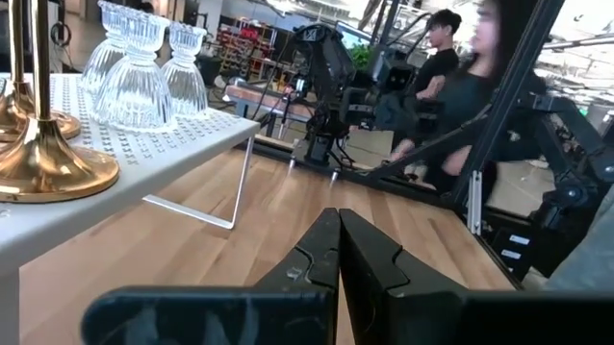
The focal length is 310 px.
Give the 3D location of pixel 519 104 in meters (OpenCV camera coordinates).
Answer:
(0.516, -0.166, 0.750)

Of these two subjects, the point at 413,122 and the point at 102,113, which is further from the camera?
the point at 413,122

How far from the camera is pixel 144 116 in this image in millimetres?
267

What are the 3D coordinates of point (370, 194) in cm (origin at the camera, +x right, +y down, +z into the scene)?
(14.9, 5.2, 73.6)

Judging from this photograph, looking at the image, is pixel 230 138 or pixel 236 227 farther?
pixel 236 227

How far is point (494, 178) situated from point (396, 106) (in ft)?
1.39

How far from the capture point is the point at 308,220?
0.53 meters

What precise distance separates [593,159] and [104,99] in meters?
0.90

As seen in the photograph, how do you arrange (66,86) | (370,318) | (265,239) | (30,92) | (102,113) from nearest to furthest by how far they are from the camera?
(370,318) → (30,92) → (102,113) → (66,86) → (265,239)

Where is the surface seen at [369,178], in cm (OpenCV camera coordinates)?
(15.8, 1.5, 79.3)

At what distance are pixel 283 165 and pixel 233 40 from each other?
3159 millimetres

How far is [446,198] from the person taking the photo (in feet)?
2.61

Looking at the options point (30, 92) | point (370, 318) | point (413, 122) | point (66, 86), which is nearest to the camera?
point (370, 318)

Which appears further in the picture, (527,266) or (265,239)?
(527,266)

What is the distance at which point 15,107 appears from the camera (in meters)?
0.20

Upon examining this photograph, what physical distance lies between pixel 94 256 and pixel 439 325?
0.37 meters

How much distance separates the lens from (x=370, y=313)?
2.71 inches

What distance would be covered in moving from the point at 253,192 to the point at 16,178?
0.43 meters

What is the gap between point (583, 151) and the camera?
689mm

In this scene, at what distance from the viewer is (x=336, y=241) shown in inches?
3.11

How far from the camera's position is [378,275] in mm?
64

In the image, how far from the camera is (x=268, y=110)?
201.9cm

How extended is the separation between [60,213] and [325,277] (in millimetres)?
139
